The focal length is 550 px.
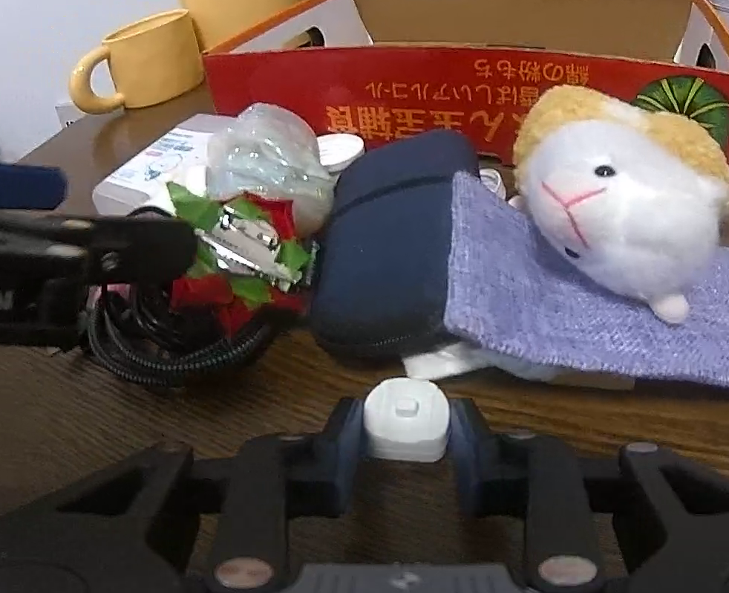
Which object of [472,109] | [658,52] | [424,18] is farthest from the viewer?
[424,18]

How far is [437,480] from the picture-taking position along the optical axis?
6.43 inches

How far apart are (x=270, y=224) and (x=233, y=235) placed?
0.054ft

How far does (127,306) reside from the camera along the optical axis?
225 mm

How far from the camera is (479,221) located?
0.18 m

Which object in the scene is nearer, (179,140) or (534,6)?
(179,140)

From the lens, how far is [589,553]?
5.9 centimetres

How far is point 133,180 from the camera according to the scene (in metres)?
0.26

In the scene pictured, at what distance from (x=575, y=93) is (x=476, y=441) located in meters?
0.16

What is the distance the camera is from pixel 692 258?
0.14 metres

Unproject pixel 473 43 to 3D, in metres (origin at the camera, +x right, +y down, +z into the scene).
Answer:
(0.098, -0.233, 0.466)

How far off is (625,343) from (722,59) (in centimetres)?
23.8

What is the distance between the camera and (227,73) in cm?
32.3

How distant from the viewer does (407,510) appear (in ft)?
0.52

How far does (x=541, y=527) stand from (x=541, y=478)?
1.5 centimetres

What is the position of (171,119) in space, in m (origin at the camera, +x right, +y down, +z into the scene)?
(-0.173, -0.154, 0.452)

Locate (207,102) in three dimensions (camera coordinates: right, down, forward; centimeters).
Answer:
(-14.5, -17.5, 46.9)

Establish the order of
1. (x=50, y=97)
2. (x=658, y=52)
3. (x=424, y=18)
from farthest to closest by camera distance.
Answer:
(x=50, y=97)
(x=424, y=18)
(x=658, y=52)

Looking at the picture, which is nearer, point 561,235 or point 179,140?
point 561,235

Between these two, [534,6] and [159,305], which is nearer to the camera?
[159,305]

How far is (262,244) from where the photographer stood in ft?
0.67

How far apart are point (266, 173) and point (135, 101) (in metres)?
0.35

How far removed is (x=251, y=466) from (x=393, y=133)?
0.26m
